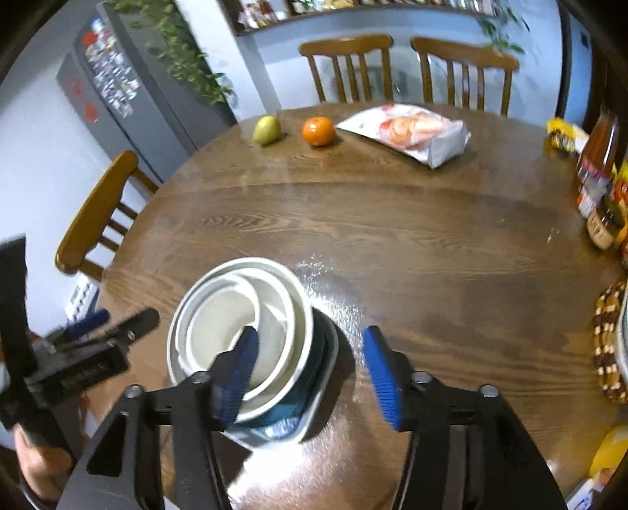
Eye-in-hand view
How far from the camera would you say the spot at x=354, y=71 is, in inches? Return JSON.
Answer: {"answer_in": 33.6}
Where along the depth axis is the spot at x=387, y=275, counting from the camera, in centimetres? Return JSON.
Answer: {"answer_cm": 24.9}
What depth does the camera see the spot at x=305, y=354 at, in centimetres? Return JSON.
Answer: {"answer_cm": 16.1}
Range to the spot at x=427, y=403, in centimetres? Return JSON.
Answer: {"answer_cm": 6.6}
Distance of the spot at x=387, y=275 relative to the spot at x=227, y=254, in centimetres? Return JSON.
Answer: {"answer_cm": 21.4}
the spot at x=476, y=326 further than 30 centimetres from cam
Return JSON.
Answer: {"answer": false}
